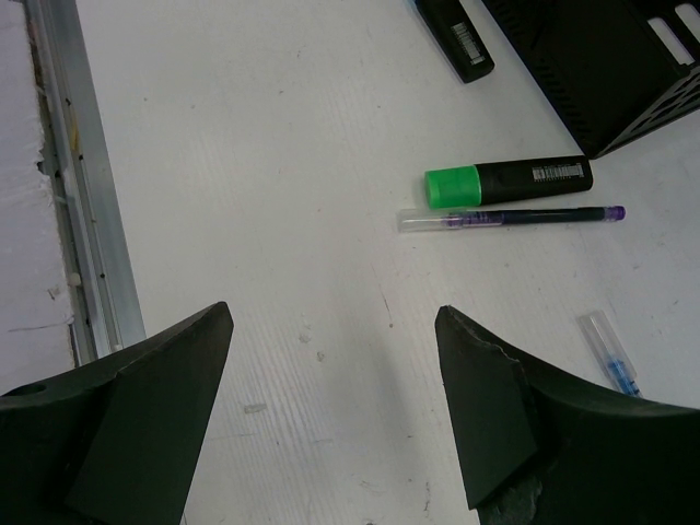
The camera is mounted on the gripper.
A grasp on the green cap requires a jaw opening of about 24 millimeters.
The maximum extent of the green cap is roughly 34 millimeters.
The camera sees the blue pen at pixel column 608, row 350 at a depth of 258 millimeters.
The real-world length of the green highlighter comes to approximately 106 millimeters.
Straight-line distance, the green highlighter at pixel column 479, row 185 to the purple pen at pixel column 411, row 219: 47 millimeters.
